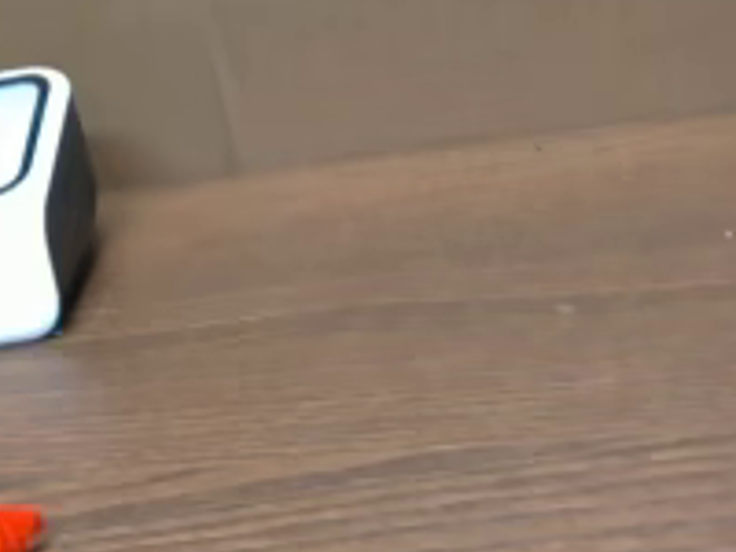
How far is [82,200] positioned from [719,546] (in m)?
0.355

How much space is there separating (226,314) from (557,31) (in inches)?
9.07

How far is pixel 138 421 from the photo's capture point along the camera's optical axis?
1.520ft

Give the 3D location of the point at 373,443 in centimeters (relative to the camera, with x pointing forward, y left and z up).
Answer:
(42.8, -0.1, -5.9)

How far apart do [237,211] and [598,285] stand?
0.206m

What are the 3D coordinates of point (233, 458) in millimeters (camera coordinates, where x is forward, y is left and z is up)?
(435, 49, -66)

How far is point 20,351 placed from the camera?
0.530 meters

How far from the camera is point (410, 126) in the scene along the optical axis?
648mm

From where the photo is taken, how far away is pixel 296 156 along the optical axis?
66.4 centimetres

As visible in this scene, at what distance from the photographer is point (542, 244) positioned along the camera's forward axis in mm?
537

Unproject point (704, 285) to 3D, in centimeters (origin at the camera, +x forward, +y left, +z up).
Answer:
(48.4, -13.3, -0.3)

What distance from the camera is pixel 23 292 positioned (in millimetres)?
520

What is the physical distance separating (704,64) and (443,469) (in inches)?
12.02

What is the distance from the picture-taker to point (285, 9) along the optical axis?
0.621 m

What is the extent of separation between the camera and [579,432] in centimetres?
41.6

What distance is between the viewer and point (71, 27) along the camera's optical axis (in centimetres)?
63.8
